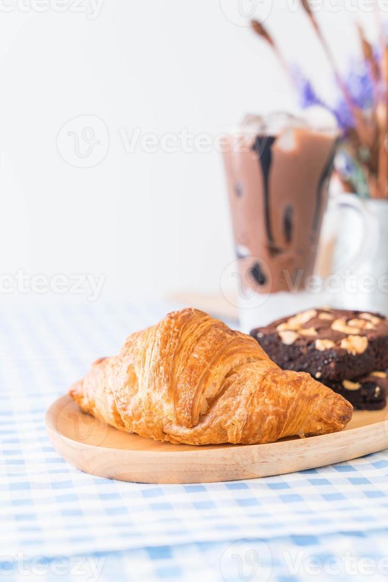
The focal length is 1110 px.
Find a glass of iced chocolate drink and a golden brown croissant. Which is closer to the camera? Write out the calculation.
Glass of iced chocolate drink: at (276, 211), depth ≈ 80.5 cm
Golden brown croissant: at (204, 387), depth ≈ 58.6 cm
Depths: 58.6 < 80.5
Closer to the camera: golden brown croissant
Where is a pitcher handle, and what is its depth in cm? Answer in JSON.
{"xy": [366, 231], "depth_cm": 81.3}
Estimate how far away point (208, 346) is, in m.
0.595
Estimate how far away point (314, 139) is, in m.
0.797
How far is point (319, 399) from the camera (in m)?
0.594
